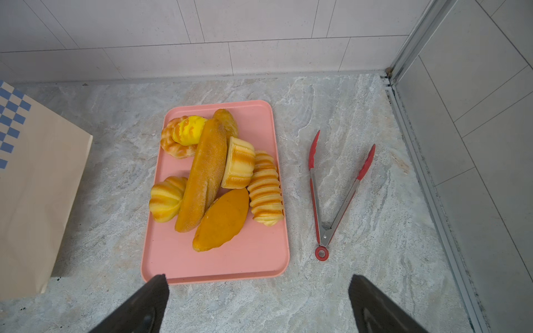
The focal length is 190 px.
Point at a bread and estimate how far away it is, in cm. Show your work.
Location: (210, 157)
Opposite edges: (190, 173), (220, 182)
Size in the image = √((220 − 190)² + (182 − 173)²) = 31 px
Real size ≈ 5.2 cm
Depth = focal length × real size / size in the image = 190 × 5.2 / 31 = 31.9 cm
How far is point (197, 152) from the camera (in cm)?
31.5
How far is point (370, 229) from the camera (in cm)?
35.6
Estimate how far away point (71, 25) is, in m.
0.449
